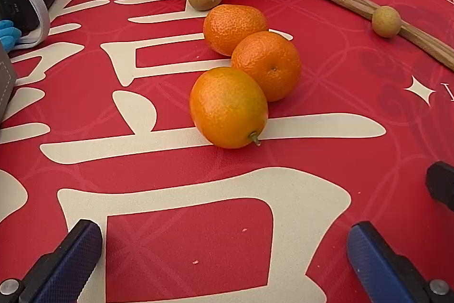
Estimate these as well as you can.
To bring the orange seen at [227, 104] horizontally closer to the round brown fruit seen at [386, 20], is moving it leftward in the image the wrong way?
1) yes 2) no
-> 1
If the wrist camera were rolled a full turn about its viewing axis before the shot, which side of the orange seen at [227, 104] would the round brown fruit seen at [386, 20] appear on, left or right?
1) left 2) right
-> 2
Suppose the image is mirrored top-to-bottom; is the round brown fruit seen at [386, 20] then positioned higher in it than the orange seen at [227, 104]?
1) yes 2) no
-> 2
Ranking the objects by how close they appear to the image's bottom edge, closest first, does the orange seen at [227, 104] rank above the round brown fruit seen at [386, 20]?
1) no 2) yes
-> 2
